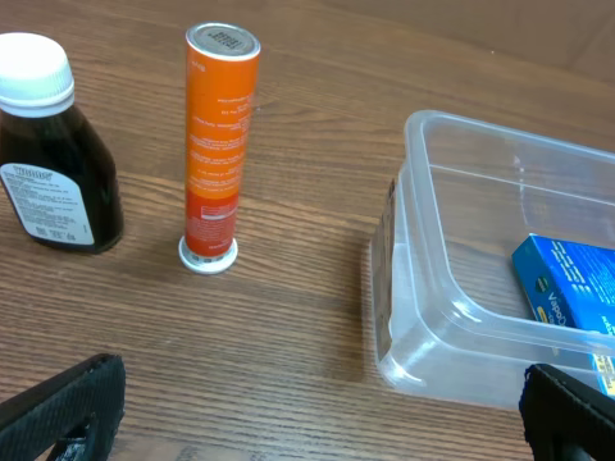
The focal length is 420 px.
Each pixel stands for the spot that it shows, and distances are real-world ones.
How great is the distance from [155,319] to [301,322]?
3.11 inches

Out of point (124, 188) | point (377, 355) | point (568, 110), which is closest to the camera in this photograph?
point (377, 355)

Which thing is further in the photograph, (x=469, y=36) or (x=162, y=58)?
(x=469, y=36)

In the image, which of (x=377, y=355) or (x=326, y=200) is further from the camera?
(x=326, y=200)

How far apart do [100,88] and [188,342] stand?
0.750ft

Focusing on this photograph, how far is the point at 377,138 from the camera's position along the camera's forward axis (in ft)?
1.215

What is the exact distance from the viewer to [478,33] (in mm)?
555

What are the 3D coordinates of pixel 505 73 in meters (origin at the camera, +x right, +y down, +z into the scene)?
(0.255, -0.202, 0.525)

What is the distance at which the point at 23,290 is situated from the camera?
0.713ft

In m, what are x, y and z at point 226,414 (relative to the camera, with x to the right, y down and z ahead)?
(-0.039, 0.088, 0.199)

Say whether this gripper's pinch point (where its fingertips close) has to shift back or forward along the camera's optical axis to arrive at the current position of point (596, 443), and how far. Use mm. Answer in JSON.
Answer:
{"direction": "back", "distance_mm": 27}

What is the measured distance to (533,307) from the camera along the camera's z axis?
276mm

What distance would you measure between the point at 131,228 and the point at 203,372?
0.101 metres

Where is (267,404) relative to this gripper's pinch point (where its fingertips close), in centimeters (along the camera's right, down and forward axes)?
(-2.2, 5.2, 11.1)

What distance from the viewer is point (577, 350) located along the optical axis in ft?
0.519

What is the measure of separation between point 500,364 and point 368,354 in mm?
72

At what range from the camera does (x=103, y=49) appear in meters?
0.368

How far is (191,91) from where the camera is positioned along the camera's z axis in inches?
6.41

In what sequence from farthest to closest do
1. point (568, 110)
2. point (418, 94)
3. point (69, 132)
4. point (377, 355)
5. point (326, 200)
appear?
point (568, 110)
point (418, 94)
point (326, 200)
point (377, 355)
point (69, 132)

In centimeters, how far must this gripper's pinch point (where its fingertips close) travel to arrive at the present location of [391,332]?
11.4

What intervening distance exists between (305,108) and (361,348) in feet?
0.750

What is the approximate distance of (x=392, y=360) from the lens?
211mm

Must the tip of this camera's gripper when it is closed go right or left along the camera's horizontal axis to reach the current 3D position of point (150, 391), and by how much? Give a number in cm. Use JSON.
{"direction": "left", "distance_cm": 7.7}

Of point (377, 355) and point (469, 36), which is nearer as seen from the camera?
point (377, 355)

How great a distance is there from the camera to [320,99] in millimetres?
392

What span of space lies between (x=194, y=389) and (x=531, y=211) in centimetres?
23.4

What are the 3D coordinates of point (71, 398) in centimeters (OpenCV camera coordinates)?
(-4.4, 3.1, 7.8)
